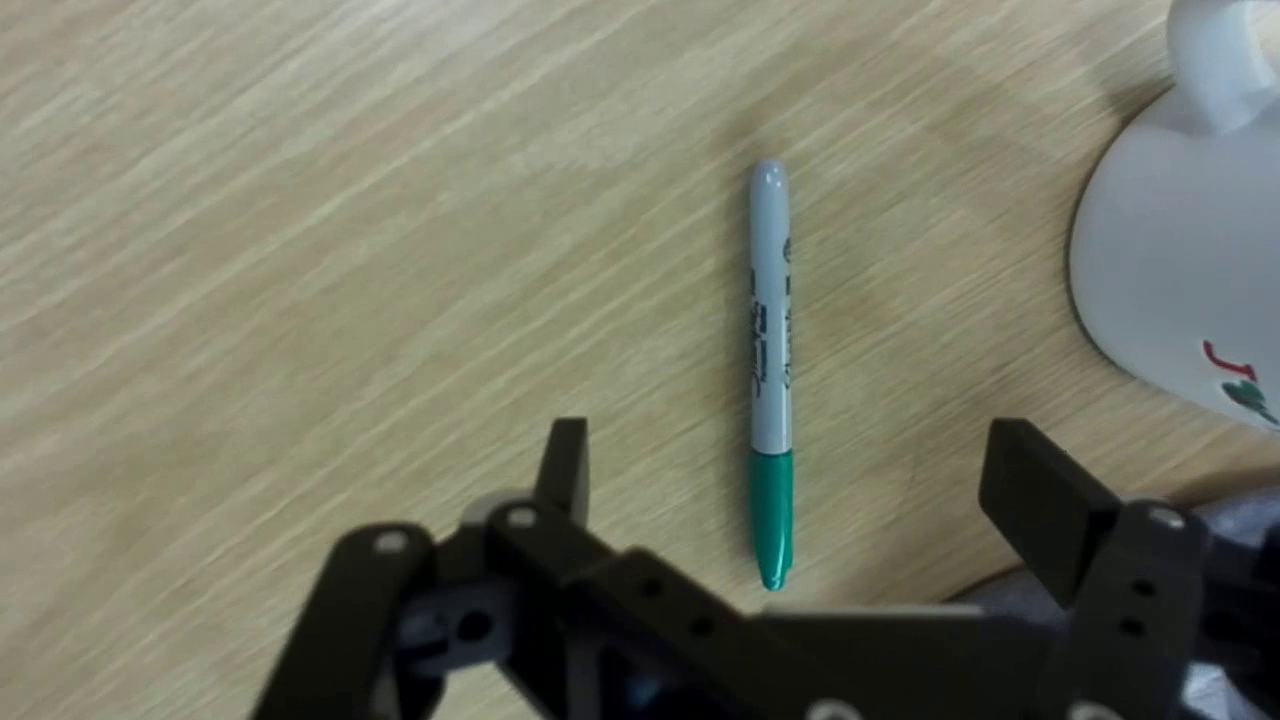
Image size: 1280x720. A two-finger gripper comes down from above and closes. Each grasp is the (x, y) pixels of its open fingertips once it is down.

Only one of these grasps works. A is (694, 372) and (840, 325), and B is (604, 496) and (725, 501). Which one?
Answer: A

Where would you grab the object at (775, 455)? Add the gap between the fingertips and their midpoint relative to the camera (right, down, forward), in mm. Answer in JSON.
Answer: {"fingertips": [[714, 392], [820, 383]], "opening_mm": 33, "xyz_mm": [36, 8, 221]}

